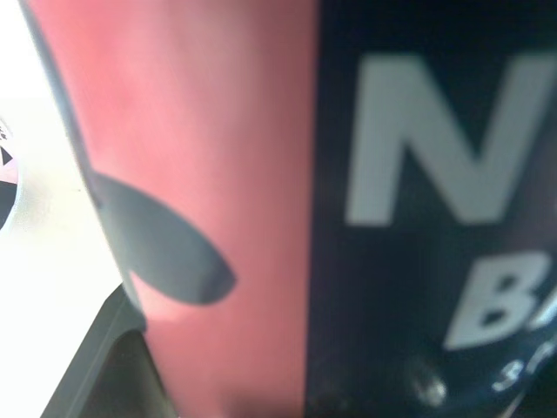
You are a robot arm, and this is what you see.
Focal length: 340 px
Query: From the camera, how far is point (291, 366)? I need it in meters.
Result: 0.088 meters
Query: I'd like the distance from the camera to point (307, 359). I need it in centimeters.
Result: 8.6 centimeters
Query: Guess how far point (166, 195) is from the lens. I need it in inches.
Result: 2.3 inches
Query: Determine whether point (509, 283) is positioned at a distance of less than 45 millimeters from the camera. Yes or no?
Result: no
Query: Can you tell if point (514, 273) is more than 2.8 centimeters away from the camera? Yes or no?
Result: yes
